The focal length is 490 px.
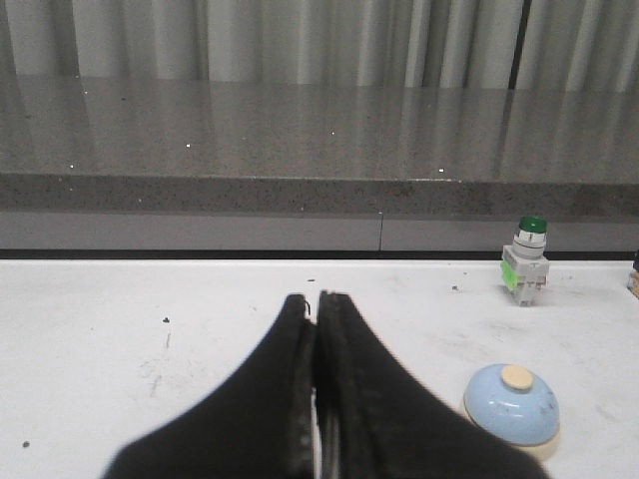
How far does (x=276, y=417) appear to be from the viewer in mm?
68

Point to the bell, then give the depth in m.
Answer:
(511,403), 0.307 m

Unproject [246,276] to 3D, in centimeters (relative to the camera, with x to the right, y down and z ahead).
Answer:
(-7.6, 6.1, 50.3)

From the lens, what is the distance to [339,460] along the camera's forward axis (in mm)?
77

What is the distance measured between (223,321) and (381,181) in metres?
0.211

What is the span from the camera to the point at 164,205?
506 millimetres

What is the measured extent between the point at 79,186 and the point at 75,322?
14.4cm

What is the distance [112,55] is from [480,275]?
906mm

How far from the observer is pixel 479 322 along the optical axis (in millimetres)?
442

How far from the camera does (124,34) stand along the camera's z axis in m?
1.055

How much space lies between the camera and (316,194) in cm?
50.8

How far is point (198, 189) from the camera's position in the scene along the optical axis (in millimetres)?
500

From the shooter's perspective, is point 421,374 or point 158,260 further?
point 158,260

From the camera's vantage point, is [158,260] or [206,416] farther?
[158,260]

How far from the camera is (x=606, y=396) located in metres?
0.361

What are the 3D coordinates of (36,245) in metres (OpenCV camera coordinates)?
(-0.302, 0.030, 0.525)

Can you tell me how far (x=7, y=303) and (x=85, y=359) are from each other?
0.124 meters

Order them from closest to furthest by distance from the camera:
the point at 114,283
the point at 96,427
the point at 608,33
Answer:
the point at 96,427 → the point at 114,283 → the point at 608,33
